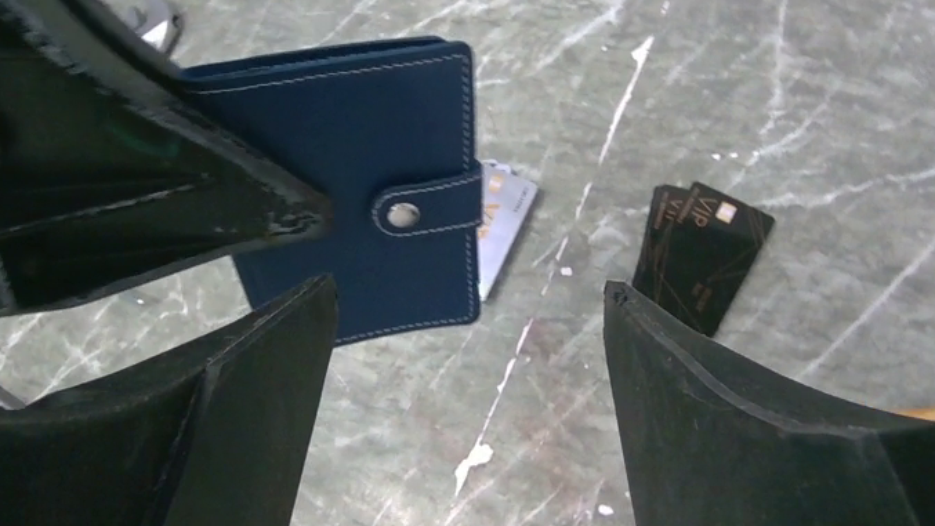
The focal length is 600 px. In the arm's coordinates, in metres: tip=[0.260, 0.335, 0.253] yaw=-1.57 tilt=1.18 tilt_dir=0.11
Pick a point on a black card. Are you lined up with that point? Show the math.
Black card: at (707, 231)
Going straight down, the gripper lands at: (582, 359)
Gap right in the image ≈ 0.082 m
Gap up in the image ≈ 0.076 m
Image right, in the arm's axes = (cos(yaw), sin(yaw)) = (cos(-1.57), sin(-1.57)) = (0.001, -1.000)
Image up, in the arm's axes = (-sin(yaw), cos(yaw)) = (1.000, 0.001)
Move = gap right × image right + gap up × image up = 0.082 × (0.001, -1.000) + 0.076 × (1.000, 0.001) = (0.076, -0.082) m
Goal = tip + move = (0.260, 0.335) + (0.076, -0.082) = (0.336, 0.253) m
Distance to move = √(0.076² + (-0.082)²) = 0.112 m
Lined up (within 0.02 m)? 0.112 ≥ 0.02, so no
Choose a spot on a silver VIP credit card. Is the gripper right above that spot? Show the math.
Silver VIP credit card: at (508, 196)
Going straight down, the gripper lands at: (582, 359)
Gap right in the image ≈ -0.042 m
Gap up in the image ≈ 0.107 m
Image right, in the arm's axes = (cos(yaw), sin(yaw)) = (cos(-1.57), sin(-1.57)) = (0.001, -1.000)
Image up, in the arm's axes = (-sin(yaw), cos(yaw)) = (1.000, 0.001)
Move = gap right × image right + gap up × image up = -0.042 × (0.001, -1.000) + 0.107 × (1.000, 0.001) = (0.107, 0.042) m
Goal = tip + move = (0.260, 0.335) + (0.107, 0.042) = (0.367, 0.377) m
Distance to move = √(0.107² + 0.042²) = 0.115 m
Lined up (within 0.02 m)? 0.115 ≥ 0.02, so no
